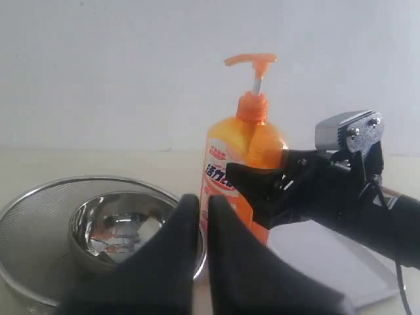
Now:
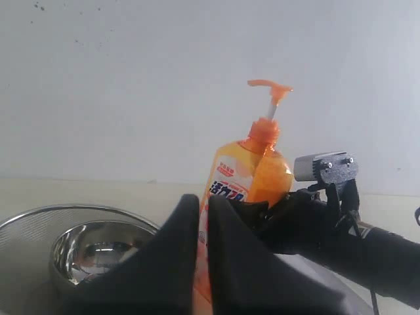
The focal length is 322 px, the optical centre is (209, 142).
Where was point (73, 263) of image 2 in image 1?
[92, 234]
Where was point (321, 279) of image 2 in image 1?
[339, 244]
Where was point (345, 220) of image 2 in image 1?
[369, 188]
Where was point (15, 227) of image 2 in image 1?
[32, 201]
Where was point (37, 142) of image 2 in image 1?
[49, 114]
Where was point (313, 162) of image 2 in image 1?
[338, 129]
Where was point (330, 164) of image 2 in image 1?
[357, 130]
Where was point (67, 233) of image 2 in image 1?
[84, 206]
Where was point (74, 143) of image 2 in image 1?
[86, 114]
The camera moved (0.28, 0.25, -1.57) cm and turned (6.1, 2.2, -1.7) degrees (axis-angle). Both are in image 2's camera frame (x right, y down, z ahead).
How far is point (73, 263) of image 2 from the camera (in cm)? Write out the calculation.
Same point in image 1: (92, 234)
Lens distortion: small
With the camera's turn undone = (92, 234) rotated by (-6.1, -2.2, 1.7) degrees = (70, 270)
Parallax in y = 270 − 263 = 7 px, too small to triangulate
Depth ≈ 34.5 cm
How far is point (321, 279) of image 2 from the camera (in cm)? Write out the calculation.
Same point in image 1: (339, 244)
Lens distortion: small
With the camera's turn undone = (339, 244) rotated by (-6.1, -2.2, 1.7) degrees = (326, 285)
Parallax in y = 285 − 279 = 6 px, too small to triangulate
Depth ≈ 55.1 cm
